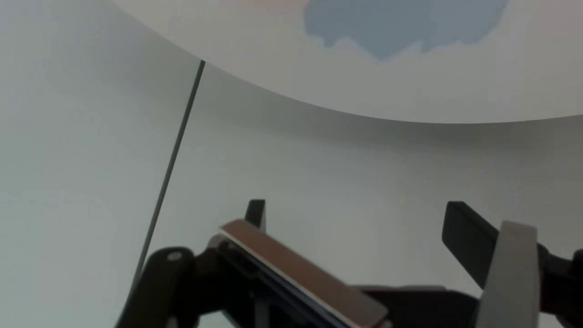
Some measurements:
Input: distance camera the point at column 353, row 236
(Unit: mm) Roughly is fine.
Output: 653
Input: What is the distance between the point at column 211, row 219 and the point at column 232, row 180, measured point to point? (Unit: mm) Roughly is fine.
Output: 87
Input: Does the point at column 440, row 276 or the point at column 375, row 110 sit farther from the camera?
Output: point at column 440, row 276
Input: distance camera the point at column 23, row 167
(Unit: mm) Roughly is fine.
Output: 642
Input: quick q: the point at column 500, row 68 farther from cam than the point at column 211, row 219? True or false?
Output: False
